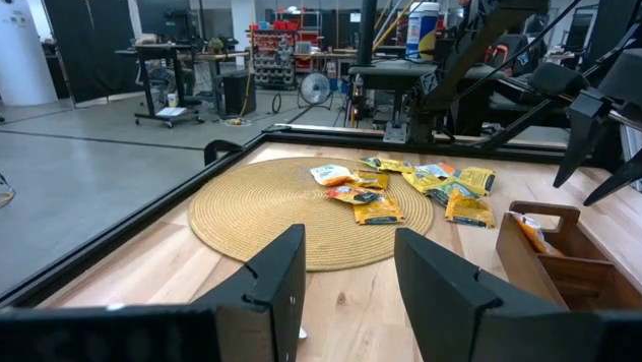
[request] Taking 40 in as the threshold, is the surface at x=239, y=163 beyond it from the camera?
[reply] No.
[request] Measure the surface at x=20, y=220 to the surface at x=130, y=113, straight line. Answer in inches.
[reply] 80.4 in.
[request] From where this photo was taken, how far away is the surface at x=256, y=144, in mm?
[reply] 700 mm.
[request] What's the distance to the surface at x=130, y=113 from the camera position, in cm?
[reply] 352.5 cm.
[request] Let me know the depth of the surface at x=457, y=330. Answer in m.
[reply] 0.067 m.
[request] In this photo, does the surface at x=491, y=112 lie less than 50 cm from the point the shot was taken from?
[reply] No.
